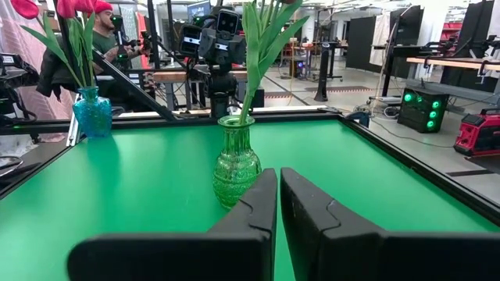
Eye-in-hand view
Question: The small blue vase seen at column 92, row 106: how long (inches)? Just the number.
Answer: 5.0

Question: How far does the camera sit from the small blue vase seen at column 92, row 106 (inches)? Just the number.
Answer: 24.8

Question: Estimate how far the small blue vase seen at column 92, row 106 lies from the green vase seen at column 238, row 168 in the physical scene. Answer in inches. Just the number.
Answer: 19.4

